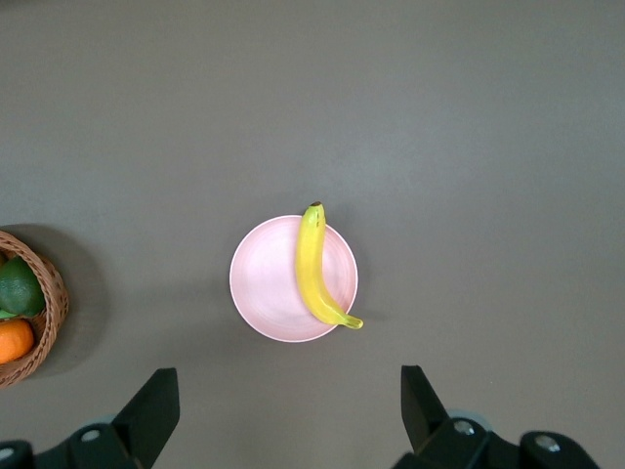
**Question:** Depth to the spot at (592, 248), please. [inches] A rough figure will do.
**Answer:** Close to 23 in.

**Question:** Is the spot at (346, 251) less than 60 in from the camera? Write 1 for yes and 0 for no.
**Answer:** 1

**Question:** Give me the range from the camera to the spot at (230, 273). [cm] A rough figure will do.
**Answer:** 58 cm.

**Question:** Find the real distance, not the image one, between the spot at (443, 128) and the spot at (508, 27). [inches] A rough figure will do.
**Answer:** Approximately 7 in.

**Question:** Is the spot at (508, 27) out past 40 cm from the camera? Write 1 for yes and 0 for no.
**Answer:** 1

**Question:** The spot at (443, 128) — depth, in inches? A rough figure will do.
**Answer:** It's about 23 in away.

